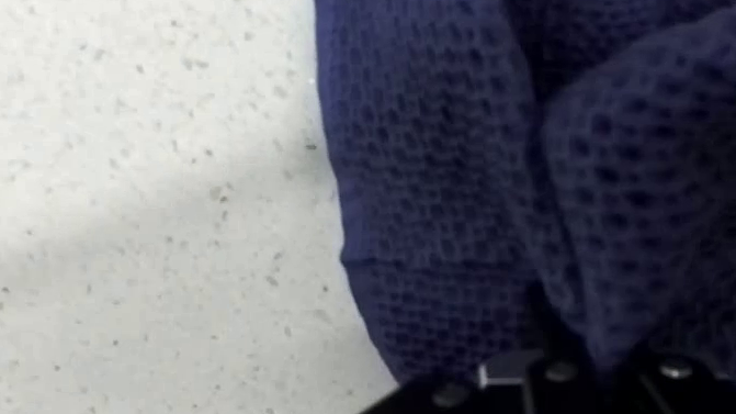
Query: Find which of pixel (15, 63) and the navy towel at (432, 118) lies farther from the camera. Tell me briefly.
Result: Farther: pixel (15, 63)
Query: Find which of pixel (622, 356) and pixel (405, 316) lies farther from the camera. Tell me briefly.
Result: Farther: pixel (405, 316)
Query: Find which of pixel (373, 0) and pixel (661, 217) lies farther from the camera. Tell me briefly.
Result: Farther: pixel (373, 0)
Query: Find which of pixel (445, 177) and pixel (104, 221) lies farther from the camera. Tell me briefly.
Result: Farther: pixel (104, 221)
